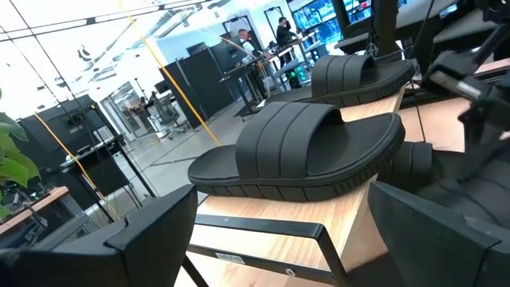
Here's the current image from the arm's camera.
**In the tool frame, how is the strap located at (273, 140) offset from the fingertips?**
0.005 metres to the right, 0.022 metres down and 0.130 metres forward

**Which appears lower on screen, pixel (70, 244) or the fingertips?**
Pixel (70, 244)

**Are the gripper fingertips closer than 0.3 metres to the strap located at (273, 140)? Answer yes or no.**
Yes

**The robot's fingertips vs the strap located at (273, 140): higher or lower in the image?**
Lower

